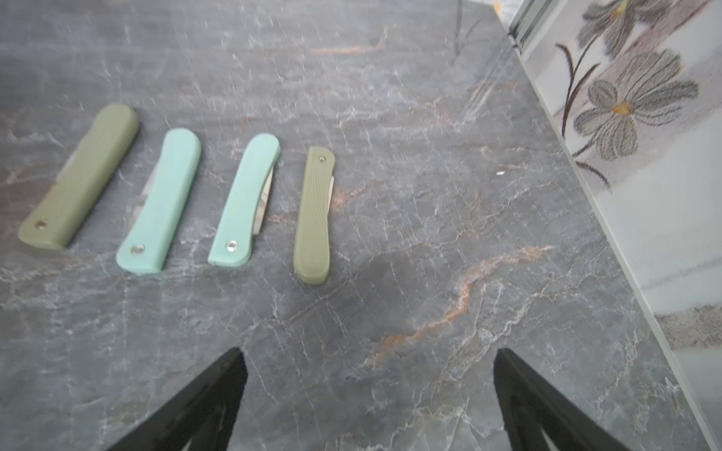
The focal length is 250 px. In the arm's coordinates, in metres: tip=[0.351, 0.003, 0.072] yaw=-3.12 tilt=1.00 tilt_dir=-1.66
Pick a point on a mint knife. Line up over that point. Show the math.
Mint knife: pixel (160, 201)
Spot straight below the gripper: (347, 368)
Offset right in the picture ≈ -0.127 m
Offset up in the picture ≈ 0.086 m
Picture right, in the arm's axes = (cos(yaw), sin(yaw)) = (cos(-3.12), sin(-3.12)) = (-1.000, -0.022)
Picture up, in the arm's axes = (-sin(yaw), cos(yaw)) = (0.022, -1.000)
Move = offset right × picture right + offset up × picture up = -0.127 × (-1.000, -0.022) + 0.086 × (0.022, -1.000) = (0.129, -0.083) m
Target = tip + move = (0.351, 0.003) + (0.129, -0.083) = (0.480, -0.080) m
Length of the move = √(0.129² + (-0.083)²) = 0.153 m
Lined up before the move (within 0.02 m)? 0.153 ≥ 0.02, so no
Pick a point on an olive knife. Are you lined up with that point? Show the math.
Olive knife: pixel (80, 176)
Spot straight below the gripper: (347, 368)
Offset right in the picture ≈ -0.182 m
Offset up in the picture ≈ 0.099 m
Picture right, in the arm's axes = (cos(yaw), sin(yaw)) = (cos(-3.12), sin(-3.12)) = (-1.000, -0.022)
Picture up, in the arm's axes = (-sin(yaw), cos(yaw)) = (0.022, -1.000)
Move = offset right × picture right + offset up × picture up = -0.182 × (-1.000, -0.022) + 0.099 × (0.022, -1.000) = (0.184, -0.095) m
Target = tip + move = (0.351, 0.003) + (0.184, -0.095) = (0.535, -0.092) m
Length of the move = √(0.184² + (-0.095)²) = 0.207 m
Lined up (within 0.02 m)? 0.207 ≥ 0.02, so no
